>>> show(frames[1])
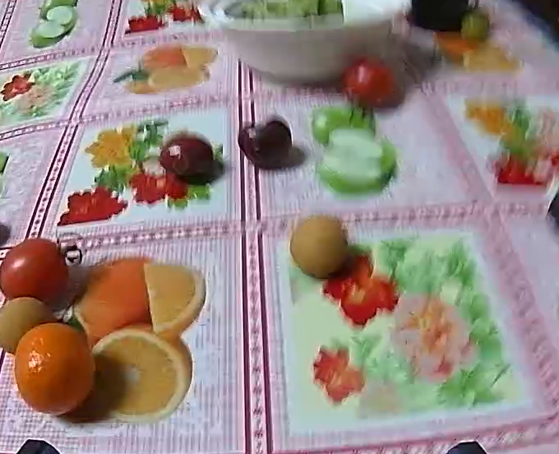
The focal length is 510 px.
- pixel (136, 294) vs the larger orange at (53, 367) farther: pixel (136, 294)
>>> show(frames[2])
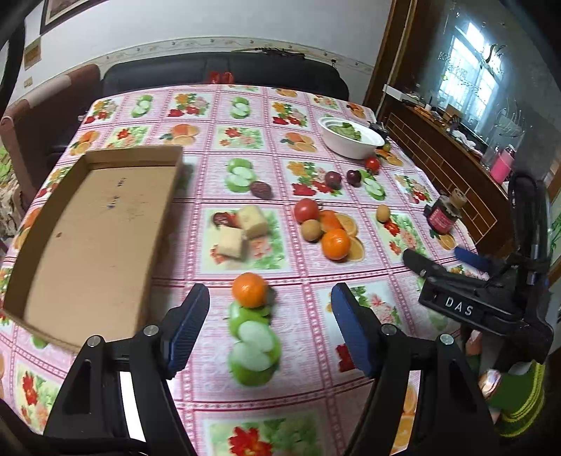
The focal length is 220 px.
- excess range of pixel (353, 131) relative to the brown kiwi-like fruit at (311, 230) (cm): 15.9
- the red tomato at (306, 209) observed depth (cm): 26.8
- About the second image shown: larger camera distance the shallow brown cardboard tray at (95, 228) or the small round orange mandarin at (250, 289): shallow brown cardboard tray
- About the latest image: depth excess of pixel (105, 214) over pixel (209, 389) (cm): 9.1
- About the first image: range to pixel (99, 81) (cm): 37.9
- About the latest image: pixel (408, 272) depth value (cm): 25.5
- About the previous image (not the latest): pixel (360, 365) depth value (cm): 19.6
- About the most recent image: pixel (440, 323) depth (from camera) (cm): 20.0
